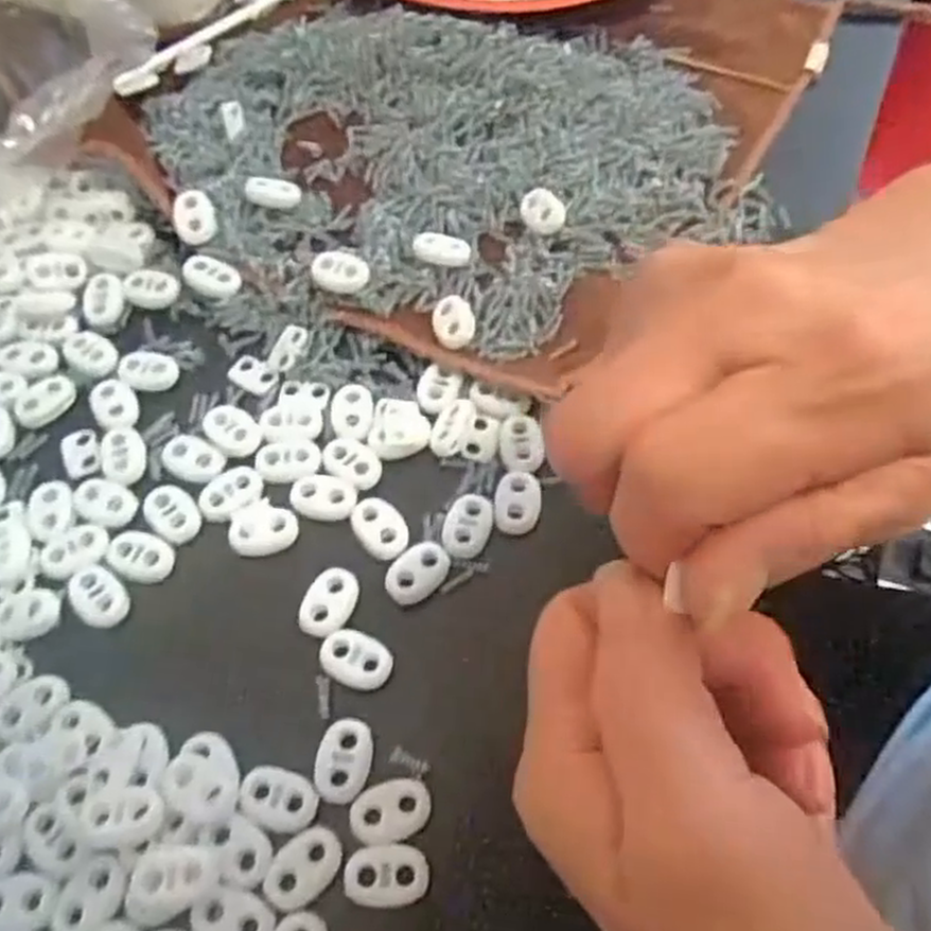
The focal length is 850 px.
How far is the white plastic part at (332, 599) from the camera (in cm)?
26.9
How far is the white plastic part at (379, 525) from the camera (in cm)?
28.0
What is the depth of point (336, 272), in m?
0.32
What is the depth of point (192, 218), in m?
0.34
